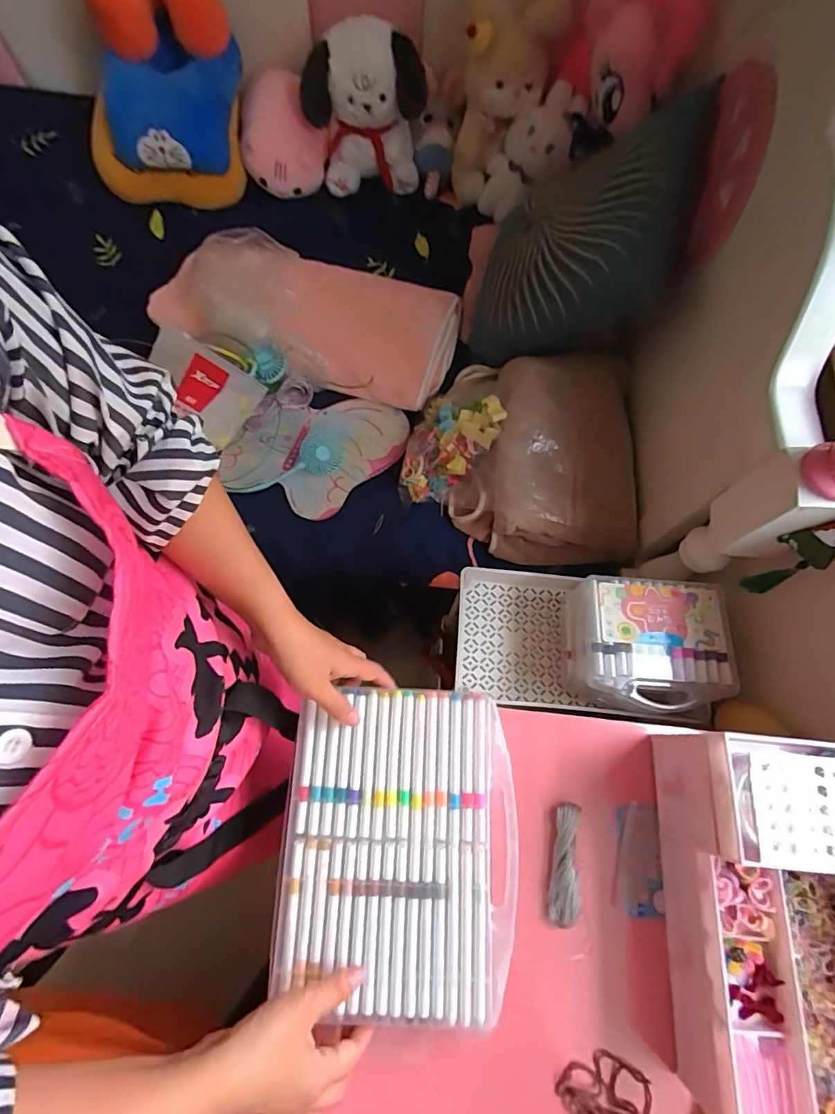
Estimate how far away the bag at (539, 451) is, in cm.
88.0
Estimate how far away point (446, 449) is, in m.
0.848
